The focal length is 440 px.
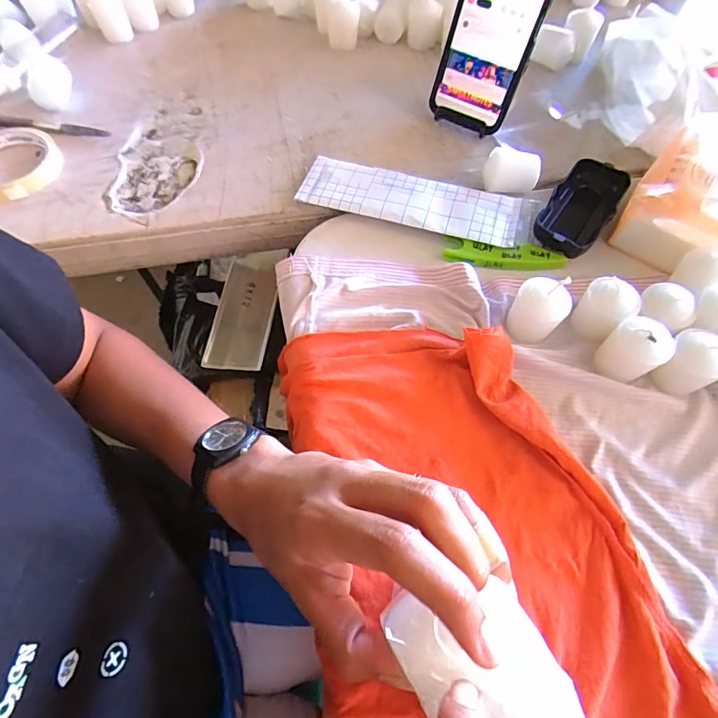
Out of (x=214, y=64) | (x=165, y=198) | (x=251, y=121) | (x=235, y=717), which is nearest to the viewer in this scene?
(x=235, y=717)

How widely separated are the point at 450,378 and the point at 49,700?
0.948ft

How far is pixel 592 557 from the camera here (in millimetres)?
270

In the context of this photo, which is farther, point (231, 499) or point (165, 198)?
point (165, 198)

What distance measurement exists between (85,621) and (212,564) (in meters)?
0.173

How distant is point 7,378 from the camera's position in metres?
0.218

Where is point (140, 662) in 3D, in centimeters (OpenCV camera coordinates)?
(-13.7, 19.0, 27.3)

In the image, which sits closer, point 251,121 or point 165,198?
point 165,198

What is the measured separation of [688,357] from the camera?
1.003 feet

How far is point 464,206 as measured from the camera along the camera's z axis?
0.398 m

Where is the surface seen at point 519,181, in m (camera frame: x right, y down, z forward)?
(0.155, -0.171, 0.419)

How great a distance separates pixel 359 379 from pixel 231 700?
0.277 m

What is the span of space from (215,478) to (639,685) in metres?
0.256

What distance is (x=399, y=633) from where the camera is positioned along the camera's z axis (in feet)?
0.532

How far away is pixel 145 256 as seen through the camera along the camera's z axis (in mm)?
420

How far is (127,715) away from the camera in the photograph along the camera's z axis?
260 millimetres

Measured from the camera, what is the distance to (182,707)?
30.7cm

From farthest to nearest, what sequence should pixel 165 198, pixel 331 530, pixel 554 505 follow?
pixel 165 198 > pixel 554 505 > pixel 331 530

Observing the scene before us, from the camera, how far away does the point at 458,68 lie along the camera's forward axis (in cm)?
43.1

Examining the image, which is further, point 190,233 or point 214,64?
point 214,64

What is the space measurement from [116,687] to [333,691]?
130 mm

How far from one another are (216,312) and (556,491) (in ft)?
2.303

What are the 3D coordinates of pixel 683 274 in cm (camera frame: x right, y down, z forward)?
(26.2, -6.8, 35.1)
